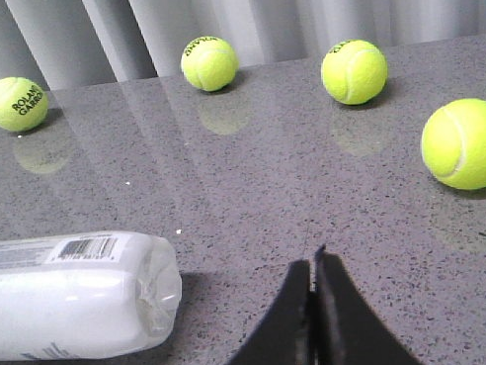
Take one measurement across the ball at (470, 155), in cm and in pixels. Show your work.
Real size ≈ 6.4 cm
Edges: (470, 99), (470, 189)
Size in the image = 189 - 99 = 90 px
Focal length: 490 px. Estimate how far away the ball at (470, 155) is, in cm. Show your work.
Distance = focal length · real size / size in the image = 490 · 6.4 / 90 = 34.8 cm
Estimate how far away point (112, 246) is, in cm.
27.6
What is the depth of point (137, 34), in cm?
70.3
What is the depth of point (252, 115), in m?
0.55
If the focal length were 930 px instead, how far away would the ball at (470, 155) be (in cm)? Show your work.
Distance = focal length · real size / size in the image = 930 · 6.4 / 90 = 66.1 cm
